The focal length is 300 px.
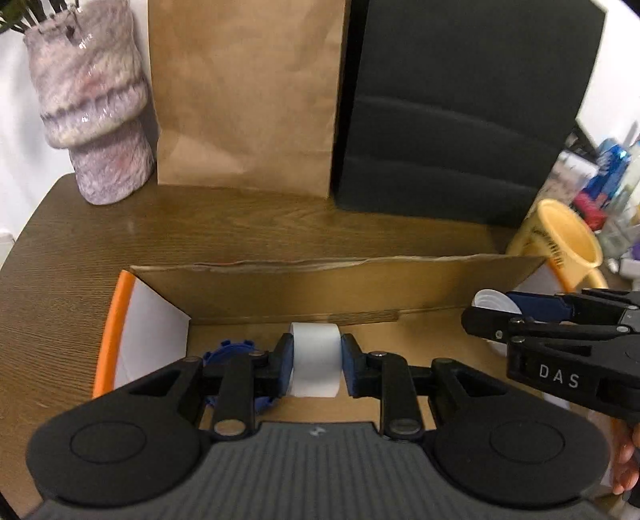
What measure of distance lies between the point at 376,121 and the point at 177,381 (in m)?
0.250

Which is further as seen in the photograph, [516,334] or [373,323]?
[373,323]

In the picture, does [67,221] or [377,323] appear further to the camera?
[67,221]

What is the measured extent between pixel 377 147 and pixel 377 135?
0.042 ft

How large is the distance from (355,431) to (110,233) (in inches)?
12.60

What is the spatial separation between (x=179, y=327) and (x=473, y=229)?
32.4 cm

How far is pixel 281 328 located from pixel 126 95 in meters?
0.277

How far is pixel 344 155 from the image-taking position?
0.272 meters

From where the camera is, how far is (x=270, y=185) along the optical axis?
0.313m

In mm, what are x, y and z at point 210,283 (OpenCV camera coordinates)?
(-68, 10, 180)

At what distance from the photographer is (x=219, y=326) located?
0.216 m

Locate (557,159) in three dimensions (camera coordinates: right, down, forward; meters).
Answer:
(0.281, -0.126, 0.250)

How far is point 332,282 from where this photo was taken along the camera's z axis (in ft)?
0.652

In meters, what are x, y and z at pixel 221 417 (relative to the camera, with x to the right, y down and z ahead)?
(-0.024, 0.037, 0.064)

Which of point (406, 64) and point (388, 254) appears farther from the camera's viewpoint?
point (388, 254)

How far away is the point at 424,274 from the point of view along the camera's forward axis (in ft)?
0.666

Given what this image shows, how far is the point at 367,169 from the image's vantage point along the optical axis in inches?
11.04

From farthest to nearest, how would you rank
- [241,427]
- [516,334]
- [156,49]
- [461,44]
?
[156,49]
[461,44]
[516,334]
[241,427]

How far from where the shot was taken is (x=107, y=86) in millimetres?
193

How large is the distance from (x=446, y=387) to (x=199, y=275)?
148 millimetres

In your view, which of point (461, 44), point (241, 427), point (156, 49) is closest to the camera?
point (241, 427)

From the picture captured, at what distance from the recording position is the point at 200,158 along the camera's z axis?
0.981 feet

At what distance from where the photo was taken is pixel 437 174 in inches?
11.06
